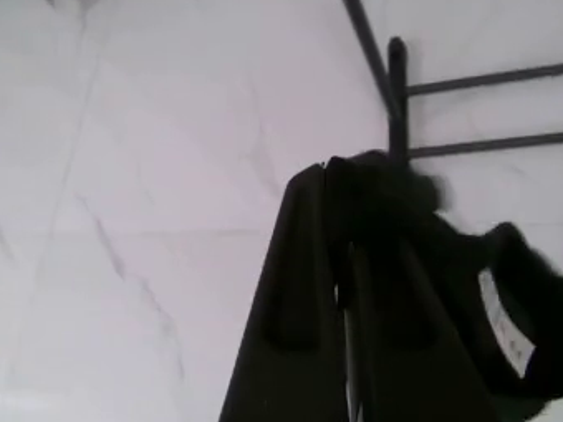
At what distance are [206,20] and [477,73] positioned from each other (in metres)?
0.699

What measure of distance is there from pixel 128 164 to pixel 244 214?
0.352m

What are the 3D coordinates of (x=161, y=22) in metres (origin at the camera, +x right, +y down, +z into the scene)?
(-0.320, -0.506, 1.427)

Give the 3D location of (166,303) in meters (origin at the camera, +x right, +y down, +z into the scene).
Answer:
(-0.234, 0.189, 1.104)

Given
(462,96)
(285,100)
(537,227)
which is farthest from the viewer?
(285,100)

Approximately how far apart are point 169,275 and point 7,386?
432mm

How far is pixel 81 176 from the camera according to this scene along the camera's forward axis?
1.327 metres

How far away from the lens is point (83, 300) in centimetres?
118.3

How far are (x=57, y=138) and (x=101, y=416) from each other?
0.730 meters

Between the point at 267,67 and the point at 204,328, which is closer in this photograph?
the point at 204,328

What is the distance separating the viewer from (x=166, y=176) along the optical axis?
123.2cm

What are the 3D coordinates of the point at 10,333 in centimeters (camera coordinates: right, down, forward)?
(-60.9, 27.6, 121.4)

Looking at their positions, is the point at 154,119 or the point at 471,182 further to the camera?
the point at 154,119

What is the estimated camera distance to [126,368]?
3.530 ft

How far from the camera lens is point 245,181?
3.778 feet

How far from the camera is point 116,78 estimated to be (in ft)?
4.614

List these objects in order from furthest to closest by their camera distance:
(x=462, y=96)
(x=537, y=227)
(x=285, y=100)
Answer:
(x=285, y=100) > (x=462, y=96) > (x=537, y=227)

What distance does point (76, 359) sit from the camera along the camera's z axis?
1124 millimetres

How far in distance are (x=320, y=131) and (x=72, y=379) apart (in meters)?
0.725

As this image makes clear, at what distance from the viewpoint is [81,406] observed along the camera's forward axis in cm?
107.6

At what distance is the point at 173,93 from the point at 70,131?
0.307 meters

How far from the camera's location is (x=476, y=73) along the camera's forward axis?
105.6cm
